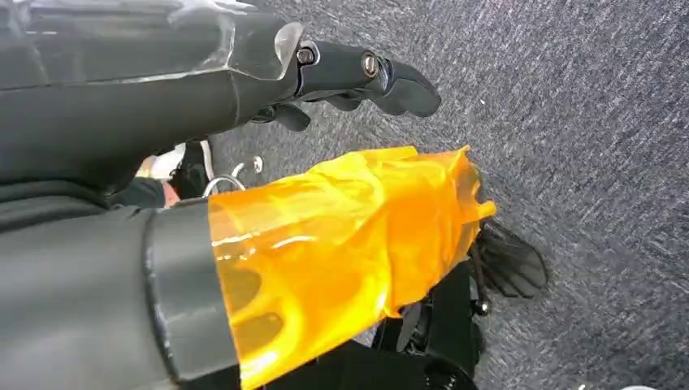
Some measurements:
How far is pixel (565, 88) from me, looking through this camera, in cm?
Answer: 29.6 centimeters, roughly.
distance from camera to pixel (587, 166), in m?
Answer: Somewhere near 0.295 meters.
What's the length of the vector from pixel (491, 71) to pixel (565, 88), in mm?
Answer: 67 millimeters or so.
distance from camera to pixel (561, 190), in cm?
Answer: Maybe 30.9 centimeters.
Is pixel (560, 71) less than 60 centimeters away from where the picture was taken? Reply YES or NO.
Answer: YES
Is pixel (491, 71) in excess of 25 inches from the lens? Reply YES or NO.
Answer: NO
